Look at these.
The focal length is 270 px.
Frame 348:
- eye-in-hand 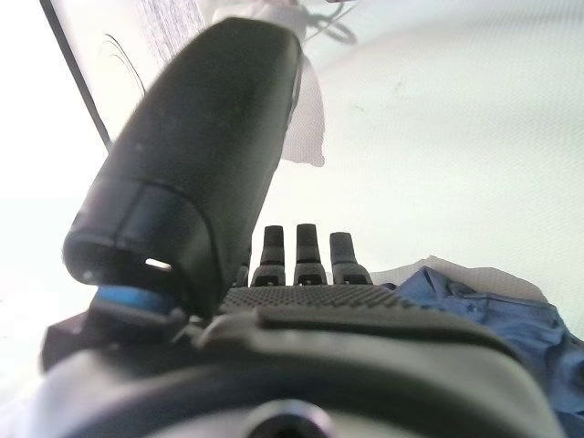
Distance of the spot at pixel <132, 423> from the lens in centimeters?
approx. 4.8 centimeters

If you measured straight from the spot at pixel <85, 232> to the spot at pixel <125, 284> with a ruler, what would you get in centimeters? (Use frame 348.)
approx. 1.3 centimeters

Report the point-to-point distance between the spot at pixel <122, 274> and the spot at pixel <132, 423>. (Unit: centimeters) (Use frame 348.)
approx. 2.6 centimeters

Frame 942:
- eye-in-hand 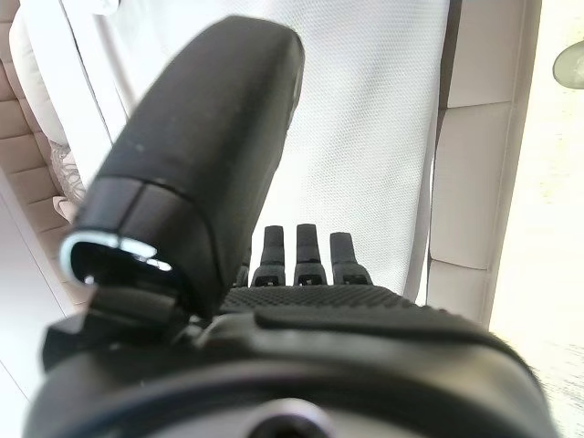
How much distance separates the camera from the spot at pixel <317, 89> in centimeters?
approx. 33.8 centimeters

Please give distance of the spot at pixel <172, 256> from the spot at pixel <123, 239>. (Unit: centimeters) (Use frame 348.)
approx. 0.9 centimeters

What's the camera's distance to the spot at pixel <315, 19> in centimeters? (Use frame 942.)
approx. 31.3 centimeters

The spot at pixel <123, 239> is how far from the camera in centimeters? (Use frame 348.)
approx. 4.9 centimeters

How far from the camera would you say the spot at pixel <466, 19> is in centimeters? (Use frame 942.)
approx. 33.3 centimeters

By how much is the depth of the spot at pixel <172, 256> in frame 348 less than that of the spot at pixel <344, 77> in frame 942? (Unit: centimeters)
28.1 centimeters

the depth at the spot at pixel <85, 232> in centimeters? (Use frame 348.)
approx. 5.1 centimeters

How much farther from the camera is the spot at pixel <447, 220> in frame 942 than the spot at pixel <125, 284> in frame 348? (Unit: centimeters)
41.4 centimeters

